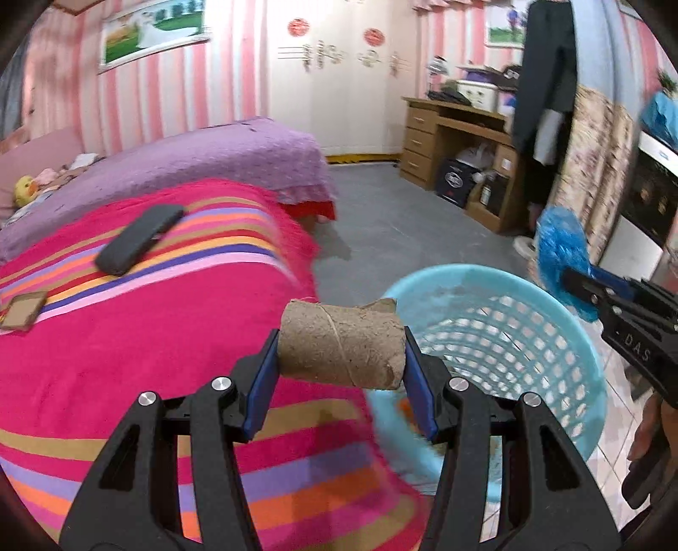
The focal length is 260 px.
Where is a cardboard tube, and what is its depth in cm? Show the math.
Pixel: (341, 343)
Edge pixels: (278, 342), (404, 344)
Apparent size = √((404 - 278)² + (344 - 342)²) = 126 px
Physical size ≈ 5.2 cm
Depth = focal length × physical size / apparent size = 260 × 5.2 / 126 = 10.7 cm
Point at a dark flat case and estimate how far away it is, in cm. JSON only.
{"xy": [138, 239], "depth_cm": 26.7}
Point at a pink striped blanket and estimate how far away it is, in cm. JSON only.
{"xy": [148, 339], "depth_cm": 16.9}
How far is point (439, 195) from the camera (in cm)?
186.2
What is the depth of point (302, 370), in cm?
10.4
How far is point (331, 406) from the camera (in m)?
0.155
